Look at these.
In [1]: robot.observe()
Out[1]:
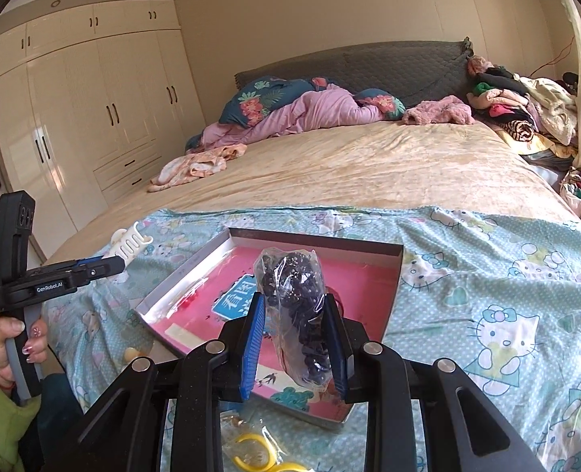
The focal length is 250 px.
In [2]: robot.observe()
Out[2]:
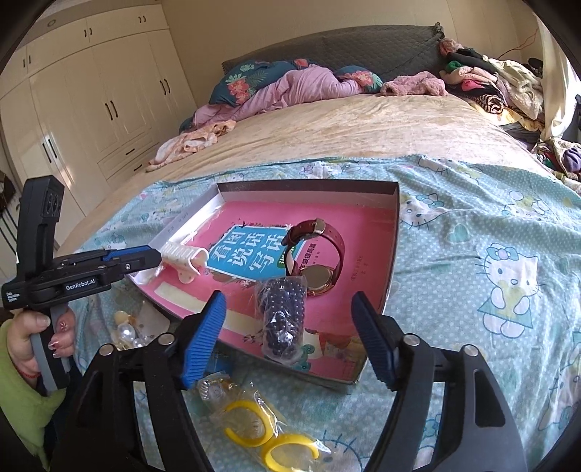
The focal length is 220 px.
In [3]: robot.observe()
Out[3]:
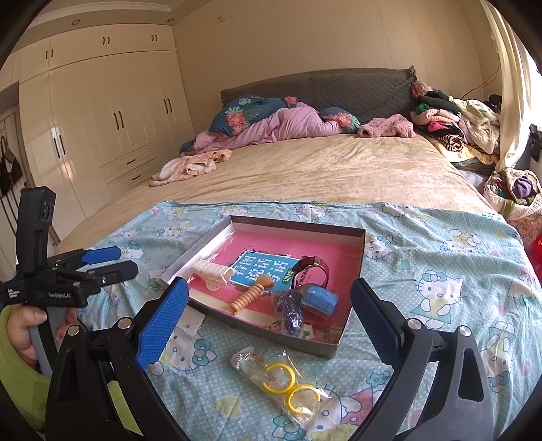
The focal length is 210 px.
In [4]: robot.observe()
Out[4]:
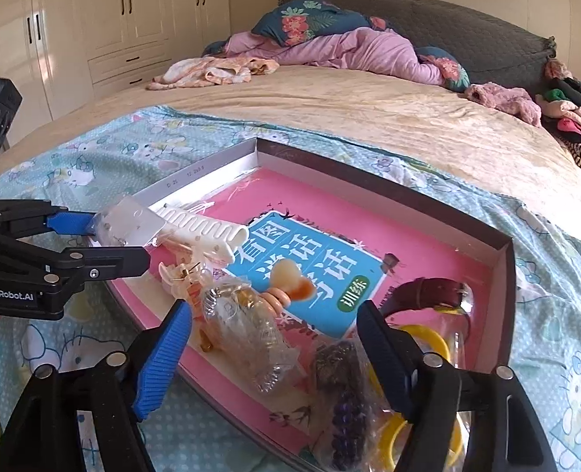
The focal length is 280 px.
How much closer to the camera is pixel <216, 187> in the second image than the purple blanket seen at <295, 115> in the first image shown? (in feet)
3.4 ft.

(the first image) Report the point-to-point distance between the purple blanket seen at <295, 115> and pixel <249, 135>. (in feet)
~1.1 ft.

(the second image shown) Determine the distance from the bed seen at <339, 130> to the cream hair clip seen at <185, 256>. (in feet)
~1.8 ft.

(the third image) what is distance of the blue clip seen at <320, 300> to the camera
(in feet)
~0.8 ft.

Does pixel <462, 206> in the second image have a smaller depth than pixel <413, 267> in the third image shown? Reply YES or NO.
YES.

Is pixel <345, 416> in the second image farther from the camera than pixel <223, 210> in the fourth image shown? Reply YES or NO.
NO.

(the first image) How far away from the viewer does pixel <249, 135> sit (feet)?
~4.8 ft.

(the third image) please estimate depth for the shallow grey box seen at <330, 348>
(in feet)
~0.6 ft.

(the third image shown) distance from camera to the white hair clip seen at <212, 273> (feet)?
~1.0 ft.

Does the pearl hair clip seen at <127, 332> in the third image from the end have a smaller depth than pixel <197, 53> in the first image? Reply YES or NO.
YES.

